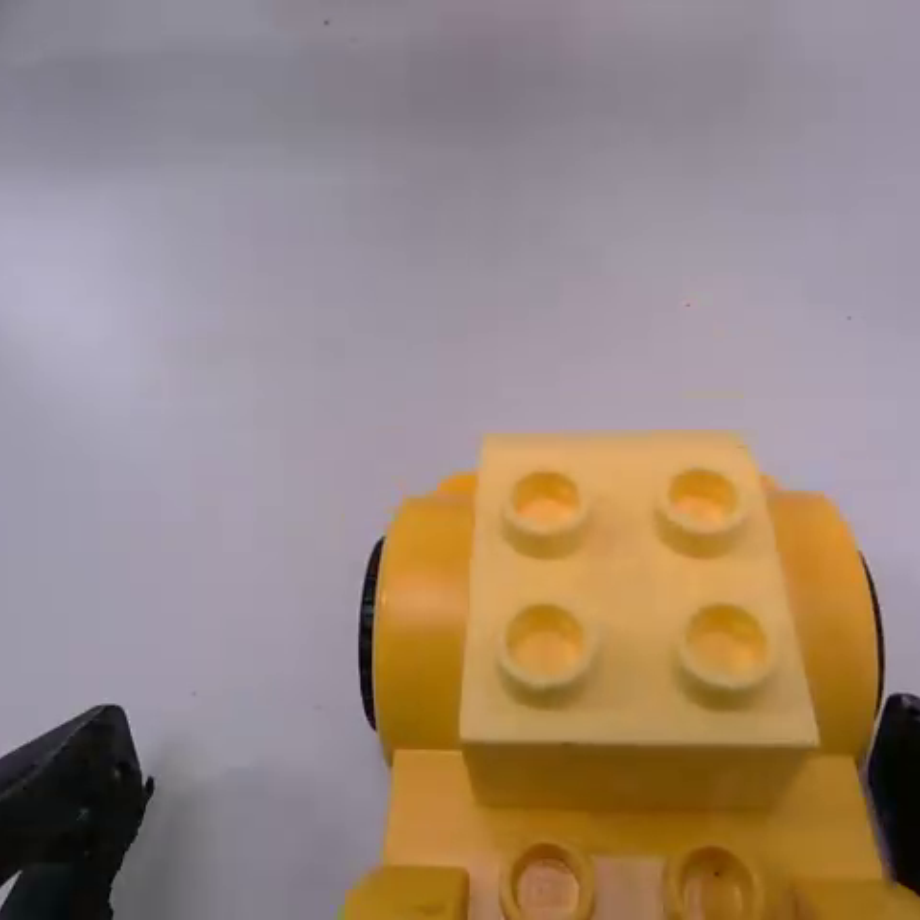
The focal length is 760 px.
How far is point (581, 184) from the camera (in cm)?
19.6
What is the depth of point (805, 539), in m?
0.09
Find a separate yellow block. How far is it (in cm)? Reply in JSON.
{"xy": [637, 671], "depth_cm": 7.0}
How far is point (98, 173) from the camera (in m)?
0.22
